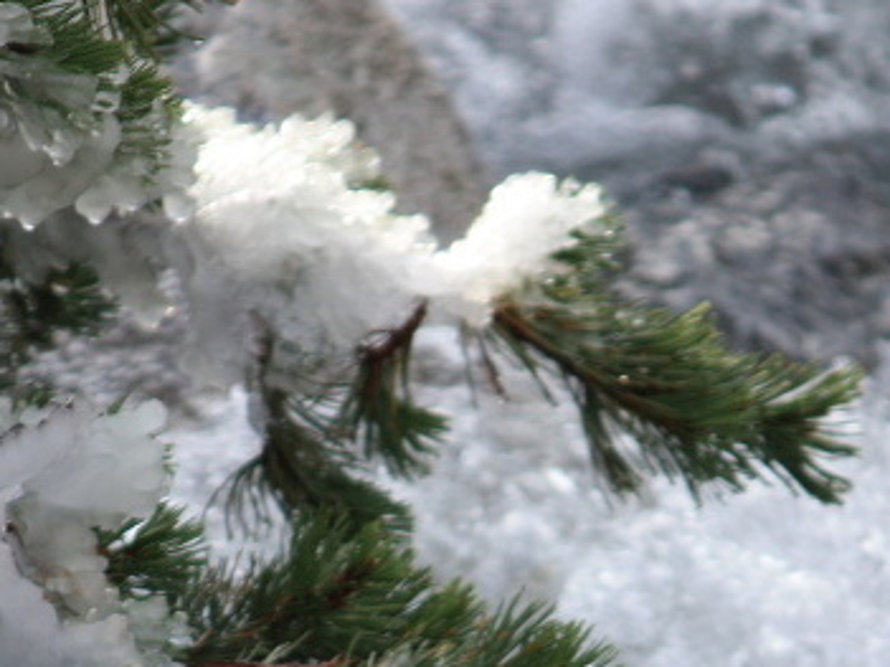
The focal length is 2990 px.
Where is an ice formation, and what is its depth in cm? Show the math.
Location: (333, 244)
Opposite edges: (171, 239), (602, 219)
Size in pixels = sqrt((602 - 171)**2 + (239 - 219)**2) = 431 px
Real size ~ 17.6 cm
Distance from the camera = focal length * real size / size in pixels = 2990 * 17.6 / 431 = 122.1 cm
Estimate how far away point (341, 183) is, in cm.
121.3
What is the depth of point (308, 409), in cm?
130.9
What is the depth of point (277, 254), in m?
1.21
